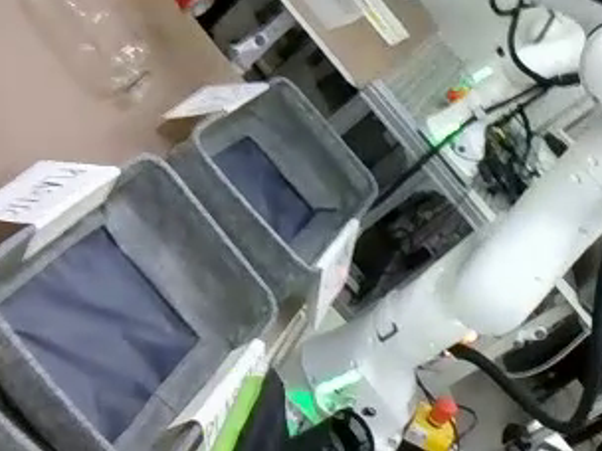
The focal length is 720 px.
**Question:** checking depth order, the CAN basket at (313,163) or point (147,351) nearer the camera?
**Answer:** point (147,351)

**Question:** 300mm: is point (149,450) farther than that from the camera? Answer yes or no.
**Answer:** Yes

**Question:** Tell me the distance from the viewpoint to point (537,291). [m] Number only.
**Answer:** 0.879

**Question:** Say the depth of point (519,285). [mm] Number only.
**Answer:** 872

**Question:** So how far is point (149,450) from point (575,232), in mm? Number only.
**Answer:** 559

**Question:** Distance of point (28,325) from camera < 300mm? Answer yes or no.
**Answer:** No

